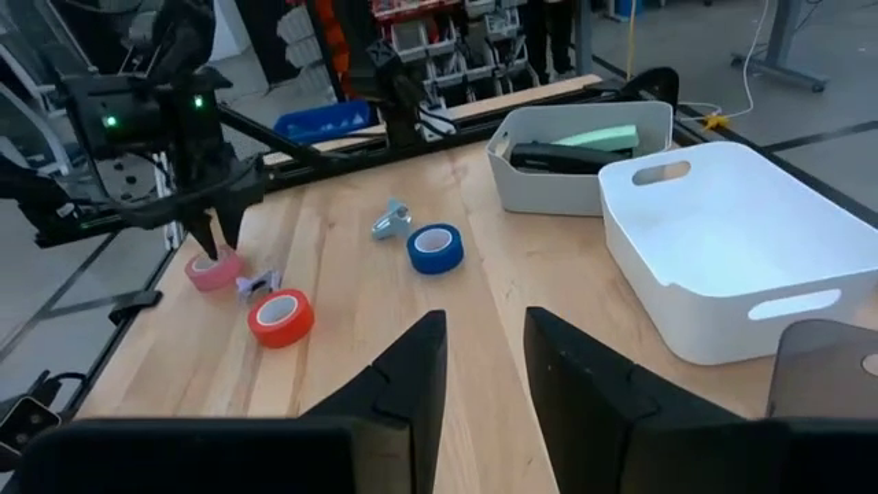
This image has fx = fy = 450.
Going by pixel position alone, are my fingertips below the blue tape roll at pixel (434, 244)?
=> yes
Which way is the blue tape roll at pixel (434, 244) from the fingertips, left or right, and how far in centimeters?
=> 1.9 cm to the left
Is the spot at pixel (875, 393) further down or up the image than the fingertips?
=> down
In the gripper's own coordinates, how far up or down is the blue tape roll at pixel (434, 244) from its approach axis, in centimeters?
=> 11.6 cm down
